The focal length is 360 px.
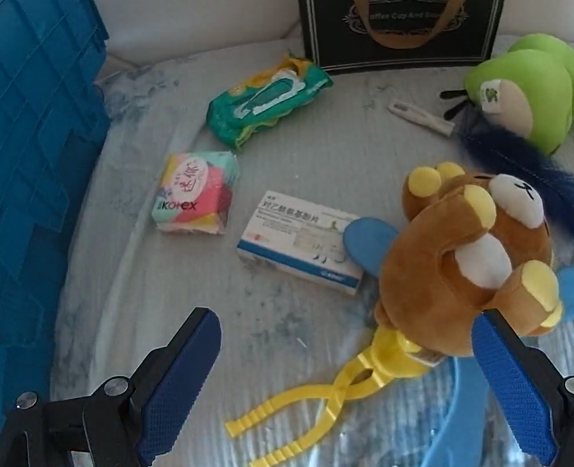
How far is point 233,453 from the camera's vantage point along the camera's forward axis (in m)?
0.269

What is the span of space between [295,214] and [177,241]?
13.7 cm

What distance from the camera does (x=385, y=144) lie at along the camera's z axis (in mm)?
395

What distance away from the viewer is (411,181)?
0.733 ft

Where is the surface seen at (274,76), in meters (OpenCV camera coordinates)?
(-0.021, -0.203, 0.432)

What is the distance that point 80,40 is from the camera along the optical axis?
335 mm

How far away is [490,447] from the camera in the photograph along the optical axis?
0.744 feet

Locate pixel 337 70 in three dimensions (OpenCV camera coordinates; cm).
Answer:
(6.6, -23.1, 46.3)

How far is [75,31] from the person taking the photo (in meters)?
0.320

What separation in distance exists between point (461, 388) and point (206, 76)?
54.3 centimetres

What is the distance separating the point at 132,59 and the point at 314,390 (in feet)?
2.132

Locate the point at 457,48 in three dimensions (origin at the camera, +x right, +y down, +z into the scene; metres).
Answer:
(0.238, -0.267, 0.418)

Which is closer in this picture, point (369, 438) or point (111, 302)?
point (369, 438)

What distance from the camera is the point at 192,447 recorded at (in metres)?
0.275

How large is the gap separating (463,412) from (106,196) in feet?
1.539

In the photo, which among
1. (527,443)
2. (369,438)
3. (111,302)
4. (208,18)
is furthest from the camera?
(208,18)

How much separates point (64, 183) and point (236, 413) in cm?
30.4

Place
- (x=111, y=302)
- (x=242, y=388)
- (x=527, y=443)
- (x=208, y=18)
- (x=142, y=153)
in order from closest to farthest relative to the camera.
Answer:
(x=527, y=443)
(x=242, y=388)
(x=111, y=302)
(x=142, y=153)
(x=208, y=18)

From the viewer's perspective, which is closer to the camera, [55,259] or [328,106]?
[55,259]

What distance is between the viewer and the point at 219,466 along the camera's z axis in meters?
0.264

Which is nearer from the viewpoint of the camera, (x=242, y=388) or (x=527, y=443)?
(x=527, y=443)

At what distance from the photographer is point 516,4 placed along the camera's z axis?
1.430ft

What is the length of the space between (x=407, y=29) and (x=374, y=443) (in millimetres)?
479
